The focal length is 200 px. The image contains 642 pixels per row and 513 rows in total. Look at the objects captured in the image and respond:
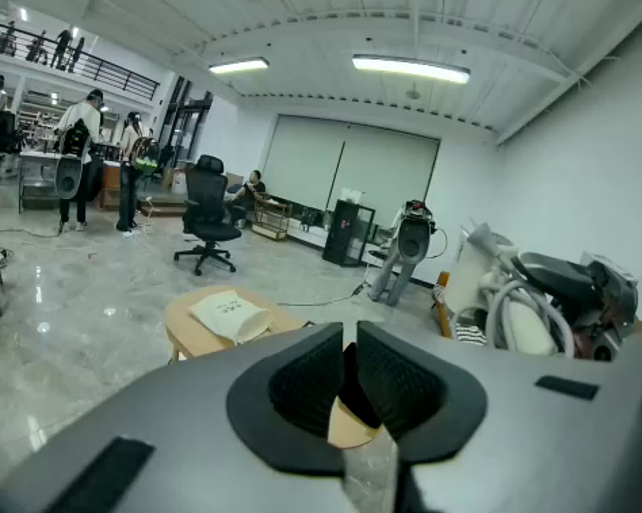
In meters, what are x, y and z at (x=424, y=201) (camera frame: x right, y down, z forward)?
(1.808, -0.949, 3.186)

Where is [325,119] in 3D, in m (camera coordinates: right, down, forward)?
(0.035, -2.799, 3.633)

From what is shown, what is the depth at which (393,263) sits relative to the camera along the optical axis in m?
2.31

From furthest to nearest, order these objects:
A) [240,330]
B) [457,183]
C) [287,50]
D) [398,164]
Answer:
[398,164]
[457,183]
[287,50]
[240,330]

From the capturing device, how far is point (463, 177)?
2761mm

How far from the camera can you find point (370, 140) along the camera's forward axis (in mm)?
3384

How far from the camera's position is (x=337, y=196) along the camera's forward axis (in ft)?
12.53

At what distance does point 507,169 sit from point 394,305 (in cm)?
271.3

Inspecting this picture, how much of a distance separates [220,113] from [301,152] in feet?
9.23

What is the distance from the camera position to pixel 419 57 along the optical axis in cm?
146.4

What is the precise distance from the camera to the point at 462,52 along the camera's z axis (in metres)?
1.11

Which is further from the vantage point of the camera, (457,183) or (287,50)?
(457,183)

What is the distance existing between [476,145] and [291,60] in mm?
3326

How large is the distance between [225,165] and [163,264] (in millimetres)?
3570

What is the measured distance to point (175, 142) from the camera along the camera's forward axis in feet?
18.14

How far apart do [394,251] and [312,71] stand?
118.14 inches

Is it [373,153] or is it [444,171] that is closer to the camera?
[444,171]

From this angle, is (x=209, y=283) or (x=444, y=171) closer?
(x=209, y=283)

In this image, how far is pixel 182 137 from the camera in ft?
17.71

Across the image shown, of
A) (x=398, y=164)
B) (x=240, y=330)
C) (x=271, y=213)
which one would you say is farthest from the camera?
(x=271, y=213)

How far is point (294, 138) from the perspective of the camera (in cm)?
396.5

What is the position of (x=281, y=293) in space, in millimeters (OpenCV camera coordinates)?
(-415, 382, 2139)

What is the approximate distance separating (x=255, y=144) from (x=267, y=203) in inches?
61.10
